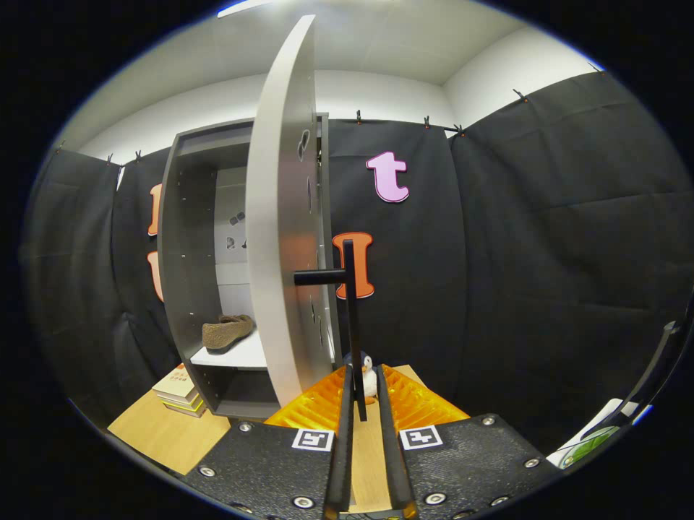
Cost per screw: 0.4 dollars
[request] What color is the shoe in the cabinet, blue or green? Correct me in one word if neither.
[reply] Brown
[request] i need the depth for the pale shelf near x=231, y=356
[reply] 436 millimetres
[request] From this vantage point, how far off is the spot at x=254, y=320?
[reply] 675 millimetres
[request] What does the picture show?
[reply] A fisheye view from a gripper facing an open grey cabinet with a brown shoe inside, in front of black curtains decorated with colorful letters.
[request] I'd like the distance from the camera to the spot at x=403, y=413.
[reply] 80 millimetres
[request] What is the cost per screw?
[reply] 0.4 dollars
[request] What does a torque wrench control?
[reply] How tightly a fastener is turned
